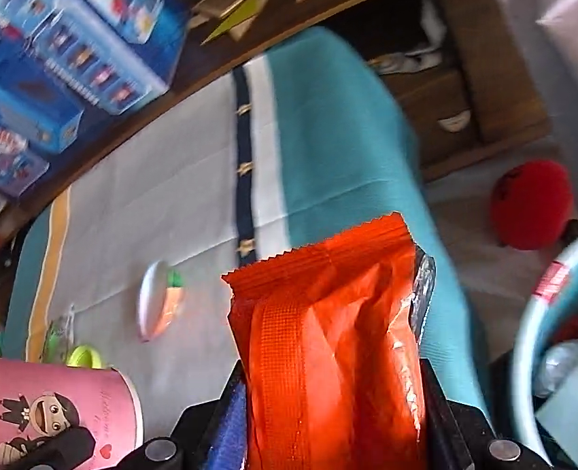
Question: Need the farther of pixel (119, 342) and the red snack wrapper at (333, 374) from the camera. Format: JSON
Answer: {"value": "pixel (119, 342)"}

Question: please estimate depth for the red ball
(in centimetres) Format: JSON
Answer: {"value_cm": 58.6}

